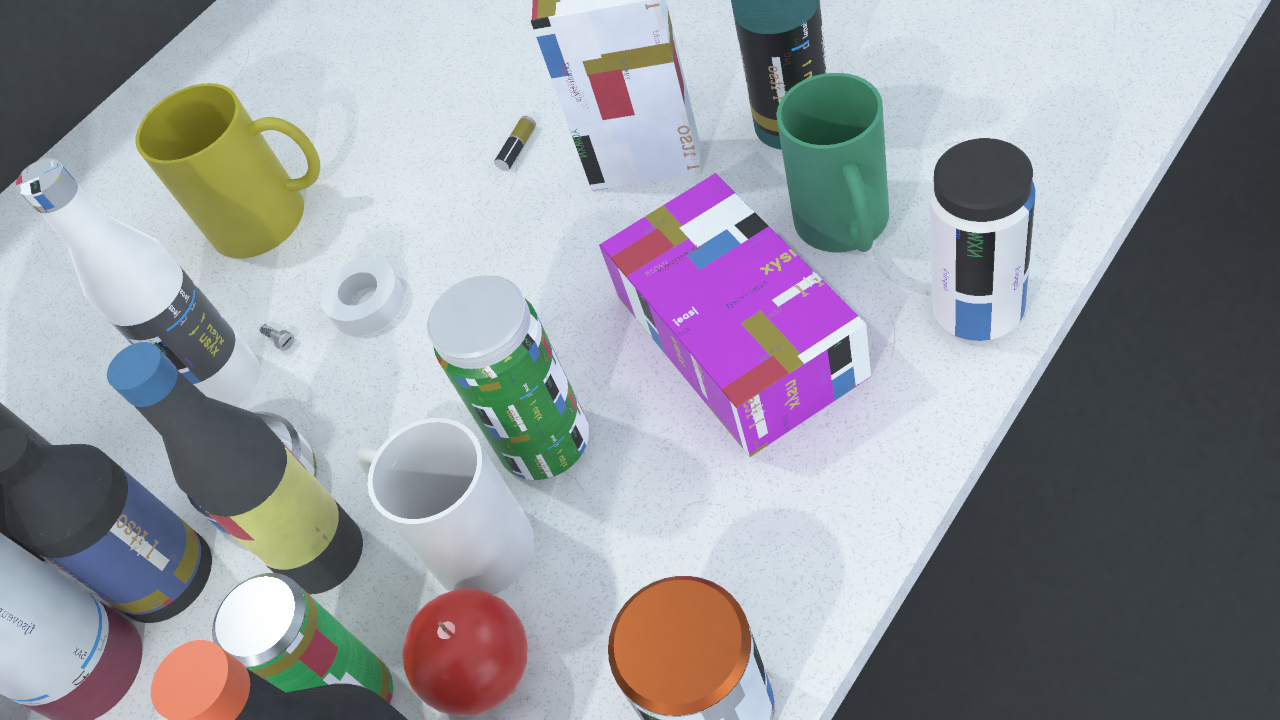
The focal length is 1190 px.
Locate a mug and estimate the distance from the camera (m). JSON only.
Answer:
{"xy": [228, 171], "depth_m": 0.915}

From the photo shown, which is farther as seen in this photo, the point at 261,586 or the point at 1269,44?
the point at 1269,44

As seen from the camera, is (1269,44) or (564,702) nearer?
(564,702)

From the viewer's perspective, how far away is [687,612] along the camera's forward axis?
611mm

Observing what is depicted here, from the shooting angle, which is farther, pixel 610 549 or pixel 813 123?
pixel 813 123

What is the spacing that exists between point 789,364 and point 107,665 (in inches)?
18.62

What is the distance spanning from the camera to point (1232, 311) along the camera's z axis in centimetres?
167.0

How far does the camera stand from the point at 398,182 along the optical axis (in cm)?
99.8

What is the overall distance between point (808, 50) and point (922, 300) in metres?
0.197

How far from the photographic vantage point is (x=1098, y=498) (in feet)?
5.113

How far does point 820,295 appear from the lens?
763 millimetres

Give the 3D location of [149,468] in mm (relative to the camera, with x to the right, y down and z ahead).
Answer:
(-363, 80, 882)

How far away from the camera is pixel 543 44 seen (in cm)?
82.2

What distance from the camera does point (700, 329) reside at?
0.768 metres

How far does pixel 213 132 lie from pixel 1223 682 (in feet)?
4.112

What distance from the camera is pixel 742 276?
78.5cm

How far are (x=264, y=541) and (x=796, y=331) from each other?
35.3 centimetres

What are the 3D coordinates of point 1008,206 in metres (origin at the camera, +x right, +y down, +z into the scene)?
(0.212, -0.088, 0.684)

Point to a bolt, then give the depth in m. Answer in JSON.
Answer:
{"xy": [278, 337], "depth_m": 0.908}
